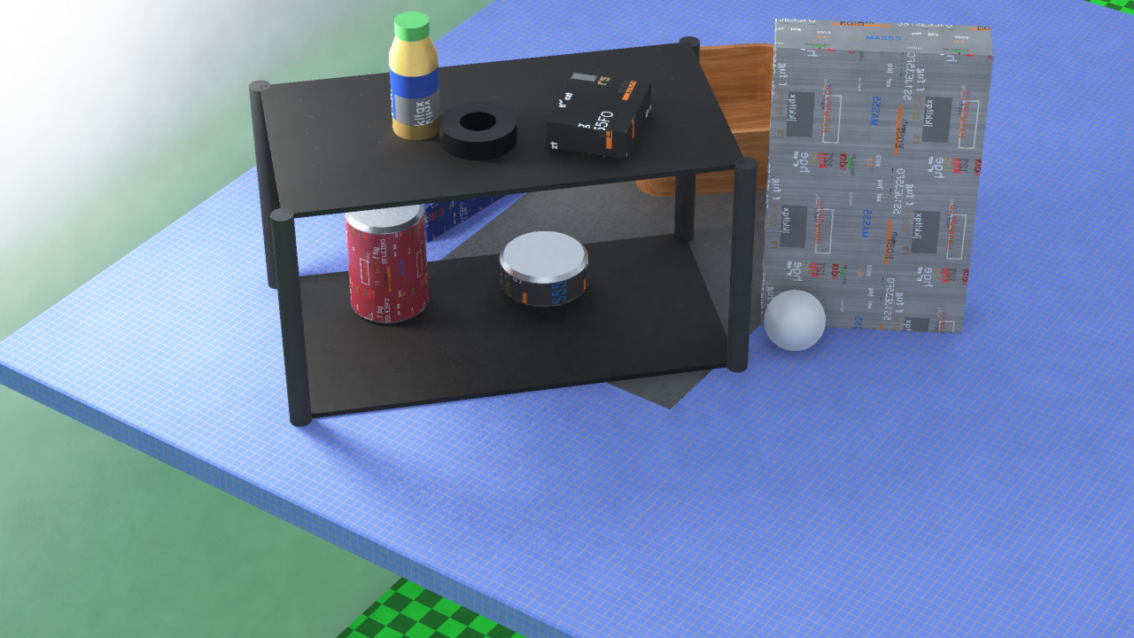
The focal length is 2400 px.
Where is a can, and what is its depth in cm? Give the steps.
Pixel: (544, 268)
Opposite edges: (500, 269), (587, 269)
Apparent span = 587 - 500 = 87 px
Actual span ~ 8.3 cm
Distance = focal length * actual span / apparent span = 2400 * 8.3 / 87 = 229.0 cm
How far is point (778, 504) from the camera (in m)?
2.057
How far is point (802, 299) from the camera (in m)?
2.203
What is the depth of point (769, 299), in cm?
224.7
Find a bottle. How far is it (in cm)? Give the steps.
Pixel: (414, 78)
Opposite edges: (411, 11), (417, 139)
Apparent span = sqrt((417 - 411)**2 + (139 - 11)**2) = 128 px
Actual span ~ 11.5 cm
Distance = focal length * actual span / apparent span = 2400 * 11.5 / 128 = 215.6 cm
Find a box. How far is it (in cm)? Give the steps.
Pixel: (875, 169)
Opposite edges: (768, 169), (979, 180)
Apparent span = sqrt((979 - 768)**2 + (180 - 169)**2) = 211 px
Actual span ~ 18.8 cm
Distance = focal length * actual span / apparent span = 2400 * 18.8 / 211 = 213.8 cm
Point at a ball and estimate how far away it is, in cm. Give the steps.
Pixel: (795, 320)
Opposite edges: (765, 320), (825, 320)
Apparent span = 825 - 765 = 60 px
Actual span ~ 5.5 cm
Distance = focal length * actual span / apparent span = 2400 * 5.5 / 60 = 220.0 cm
